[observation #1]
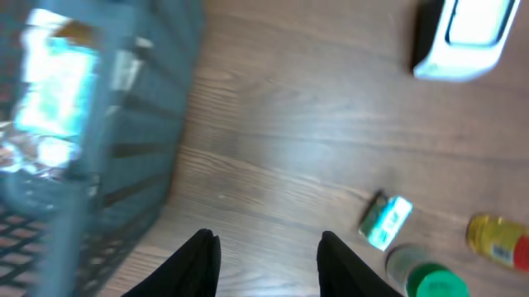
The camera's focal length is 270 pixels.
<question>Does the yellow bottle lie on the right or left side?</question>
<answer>Right</answer>
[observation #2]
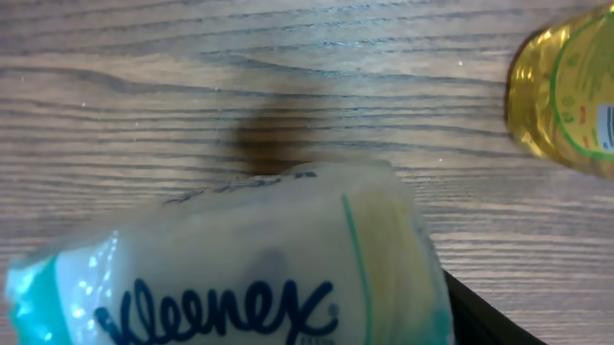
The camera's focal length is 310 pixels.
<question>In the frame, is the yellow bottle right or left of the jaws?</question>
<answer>Right</answer>
